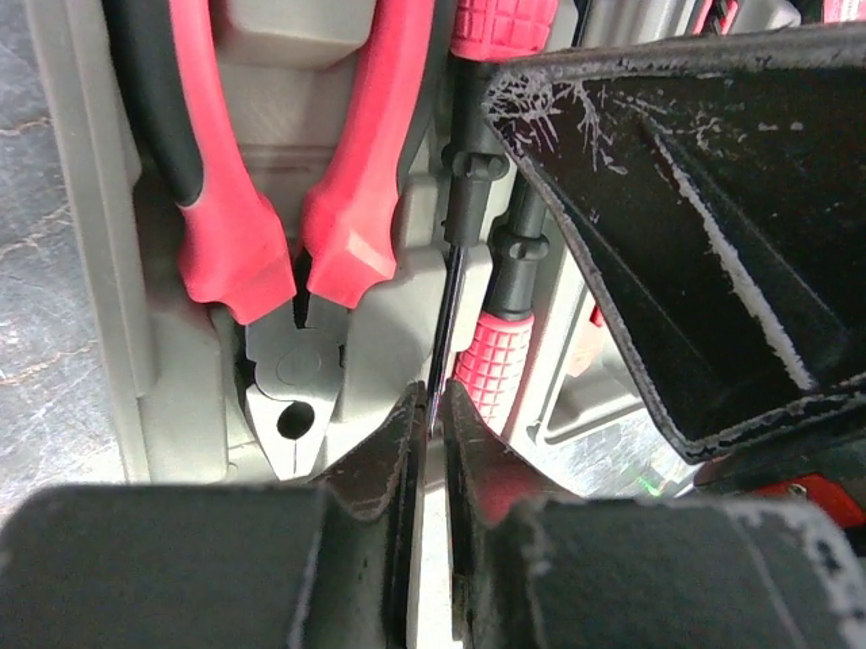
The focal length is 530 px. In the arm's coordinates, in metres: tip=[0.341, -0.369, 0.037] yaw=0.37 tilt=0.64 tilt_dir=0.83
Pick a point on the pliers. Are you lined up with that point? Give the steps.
Pliers: pixel (257, 230)
Spot straight below the gripper: (420, 382)
Error right in the image: about -0.039 m
Error up in the image: about 0.060 m
Image right, in the arm's axes = (cos(yaw), sin(yaw)) = (cos(0.37), sin(0.37)) = (0.932, 0.362)
Image up, in the arm's axes = (-sin(yaw), cos(yaw)) = (-0.362, 0.932)
Move = error right * image right + error up * image up = -0.039 * (0.932, 0.362) + 0.060 * (-0.362, 0.932) = (-0.058, 0.042) m
New position = tip + move = (0.341, -0.369) + (-0.058, 0.042) = (0.283, -0.327) m
Distance to move = sqrt((-0.058)^2 + 0.042^2) = 0.072 m
Lined up (within 0.02 m)? 0.072 >= 0.02, so no
